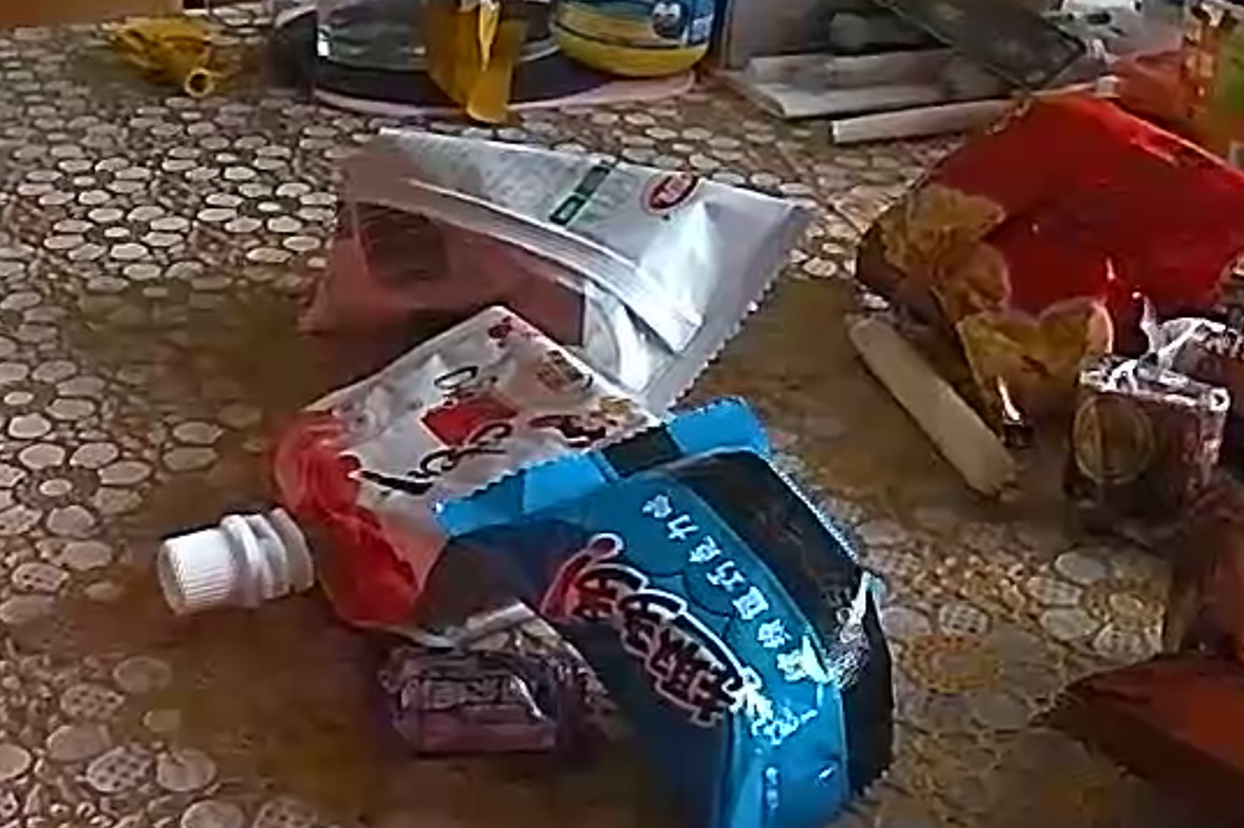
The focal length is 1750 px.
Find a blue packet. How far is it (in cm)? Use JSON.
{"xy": [709, 594], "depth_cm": 28.3}
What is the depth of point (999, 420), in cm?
40.6
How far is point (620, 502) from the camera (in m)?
0.297
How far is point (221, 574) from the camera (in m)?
0.320
